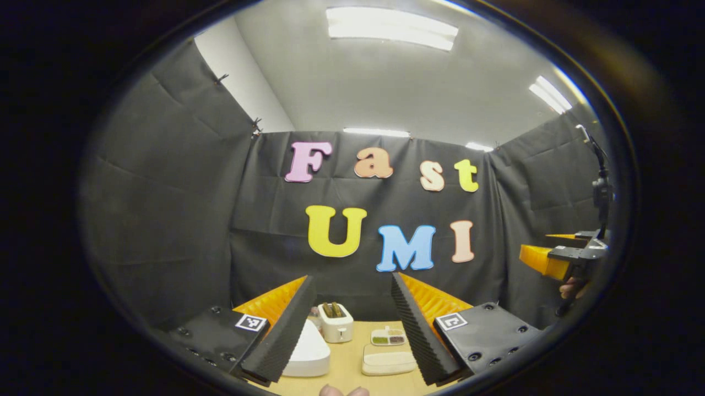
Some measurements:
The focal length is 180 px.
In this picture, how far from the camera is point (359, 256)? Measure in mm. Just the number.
980
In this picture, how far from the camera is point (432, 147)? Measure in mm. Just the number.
1216
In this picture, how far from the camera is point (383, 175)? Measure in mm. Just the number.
1128
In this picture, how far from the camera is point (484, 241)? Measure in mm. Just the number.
1006
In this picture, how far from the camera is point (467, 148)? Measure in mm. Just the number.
1218
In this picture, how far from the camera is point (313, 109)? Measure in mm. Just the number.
2490
